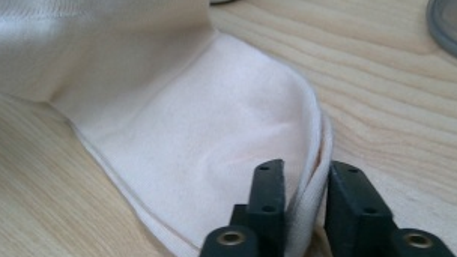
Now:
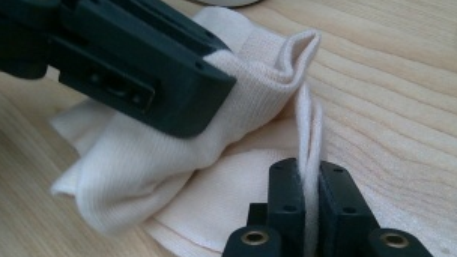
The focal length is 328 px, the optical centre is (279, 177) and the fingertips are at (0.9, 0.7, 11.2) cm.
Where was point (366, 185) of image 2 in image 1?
[342, 149]
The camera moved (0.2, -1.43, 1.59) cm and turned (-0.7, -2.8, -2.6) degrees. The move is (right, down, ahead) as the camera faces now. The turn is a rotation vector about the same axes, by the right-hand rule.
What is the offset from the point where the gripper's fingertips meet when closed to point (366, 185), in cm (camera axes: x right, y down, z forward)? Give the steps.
Match in image 1: (342, 149)
Lens distortion: small
Corrected for the turn = (342, 149) rotated by (0.7, 2.8, 2.6) degrees = (360, 148)
Shift in y = 148 - 185 = -37 px
Pixels from centre = 148 - 177 = -29 px
Depth = (focal length * move down - pixels from centre * move ahead) / shift = (328 * (-1.43) - (-29) * 1.59) / (-37) = (-469.04 - (-46.11)) / (-37) = -422.93 / (-37) = 11.4 cm
Right of the camera = (x - centre x) * depth / focal length = (366 - 279) * 11.4 / 328 = 3.0 cm
Down from the camera = (y - centre y) * depth / focal length = (185 - 177) * 11.4 / 328 = 0.3 cm
From the fingertips = (right, down, depth) - fingertips = (3.0, 0.3, 11.4) - (0.9, 0.7, 11.2) = (2.1, -0.4, 0.2) cm
Would the fingertips close on that exact spot? maybe
